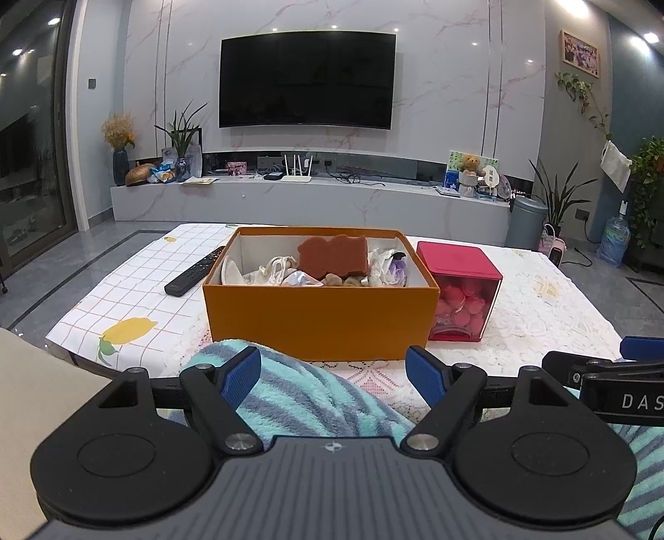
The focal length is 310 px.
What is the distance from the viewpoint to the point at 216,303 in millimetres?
365

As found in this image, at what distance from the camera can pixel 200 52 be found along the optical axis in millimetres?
1664

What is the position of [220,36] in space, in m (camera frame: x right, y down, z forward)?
(-0.786, -1.726, 1.600)

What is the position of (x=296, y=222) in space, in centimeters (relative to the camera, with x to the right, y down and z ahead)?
(-23.4, -38.4, 204.0)

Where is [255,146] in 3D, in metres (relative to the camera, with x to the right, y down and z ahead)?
(-0.546, -0.961, 2.049)

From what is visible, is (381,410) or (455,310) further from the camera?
(455,310)

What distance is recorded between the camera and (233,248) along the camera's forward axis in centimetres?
49.4

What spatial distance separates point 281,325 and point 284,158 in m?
1.93

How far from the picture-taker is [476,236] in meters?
1.93

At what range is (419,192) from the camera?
1879 mm

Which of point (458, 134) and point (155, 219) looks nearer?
point (458, 134)

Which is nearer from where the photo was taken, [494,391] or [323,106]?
[494,391]

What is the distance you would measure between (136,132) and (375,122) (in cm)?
191.3

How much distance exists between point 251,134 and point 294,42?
73.1cm

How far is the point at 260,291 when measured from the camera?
0.36 m

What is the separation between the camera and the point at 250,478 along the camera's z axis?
0.05 metres

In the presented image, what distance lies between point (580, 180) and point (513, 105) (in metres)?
0.85

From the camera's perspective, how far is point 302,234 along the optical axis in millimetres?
545

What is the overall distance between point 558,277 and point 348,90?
1.67 m

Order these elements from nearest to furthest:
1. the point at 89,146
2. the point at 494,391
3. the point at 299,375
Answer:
1. the point at 494,391
2. the point at 299,375
3. the point at 89,146

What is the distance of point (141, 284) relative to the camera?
556 mm

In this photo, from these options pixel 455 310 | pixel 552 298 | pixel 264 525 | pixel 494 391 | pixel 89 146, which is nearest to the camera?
pixel 264 525

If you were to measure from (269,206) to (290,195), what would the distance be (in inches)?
6.55
